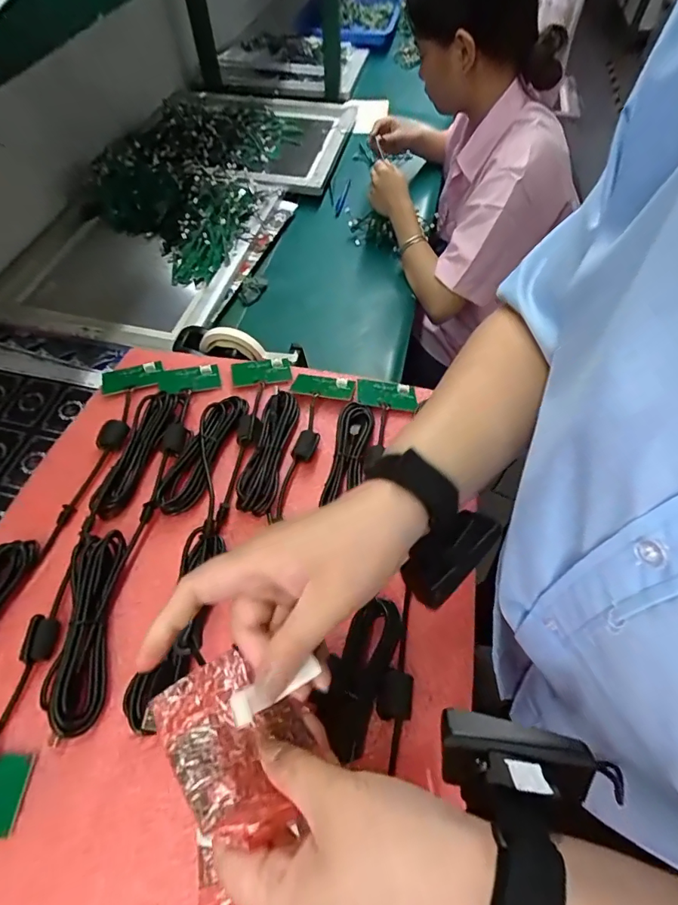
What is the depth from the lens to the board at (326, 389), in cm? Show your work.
Edge pixels: (292, 383), (354, 391)
True size across the view ≈ 7.2 cm
Size in the image = sqrt((354 - 292)^2 + (391 - 383)^2) = 63 px
Focal length ≈ 450 px
Distance from the camera = focal length * true size / size in the image = 450 * 7.2 / 63 = 51.4 cm
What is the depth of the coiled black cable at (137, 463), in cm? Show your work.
Edge pixels: (165, 393), (101, 520)
True size across the view ≈ 14.4 cm
Size in the image = sqrt((165 - 101)^2 + (520 - 393)^2) = 142 px
Distance from the camera = focal length * true size / size in the image = 450 * 14.4 / 142 = 45.6 cm
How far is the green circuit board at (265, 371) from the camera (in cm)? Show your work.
Edge pixels: (231, 375), (291, 370)
True size across the view ≈ 7.3 cm
Size in the image = sqrt((291 - 231)^2 + (375 - 370)^2) = 60 px
Distance from the camera = focal length * true size / size in the image = 450 * 7.3 / 60 = 54.8 cm
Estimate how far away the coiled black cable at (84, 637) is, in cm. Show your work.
Edge pixels: (114, 530), (62, 739)
True size across the view ≈ 16.9 cm
Size in the image = sqrt((114 - 62)^2 + (739 - 530)^2) = 215 px
Distance from the camera = focal length * true size / size in the image = 450 * 16.9 / 215 = 35.4 cm
